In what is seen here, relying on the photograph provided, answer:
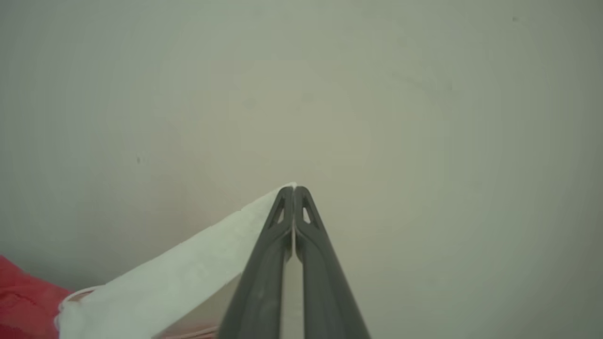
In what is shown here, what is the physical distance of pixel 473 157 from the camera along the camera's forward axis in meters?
0.318

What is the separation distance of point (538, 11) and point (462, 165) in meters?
0.206

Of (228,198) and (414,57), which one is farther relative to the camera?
(228,198)

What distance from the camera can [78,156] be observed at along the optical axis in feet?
1.407

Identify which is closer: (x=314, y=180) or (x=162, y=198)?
(x=314, y=180)

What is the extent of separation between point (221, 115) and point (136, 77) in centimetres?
15.6

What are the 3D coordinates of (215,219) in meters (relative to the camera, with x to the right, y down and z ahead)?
(-0.153, 0.091, 0.414)

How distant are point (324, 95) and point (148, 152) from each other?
31.8 centimetres

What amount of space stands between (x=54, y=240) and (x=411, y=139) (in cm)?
77.3

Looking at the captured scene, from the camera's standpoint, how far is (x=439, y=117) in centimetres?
31.5

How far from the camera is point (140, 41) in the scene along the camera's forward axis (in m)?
0.352

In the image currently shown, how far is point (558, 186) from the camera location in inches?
11.61

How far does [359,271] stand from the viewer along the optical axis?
39.7 cm

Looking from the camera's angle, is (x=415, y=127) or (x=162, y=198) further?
(x=162, y=198)

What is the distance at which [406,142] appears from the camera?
0.329 meters

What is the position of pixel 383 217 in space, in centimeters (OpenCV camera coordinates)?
(13.1, 7.8, 36.4)

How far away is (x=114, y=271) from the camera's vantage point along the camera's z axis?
49.8 centimetres
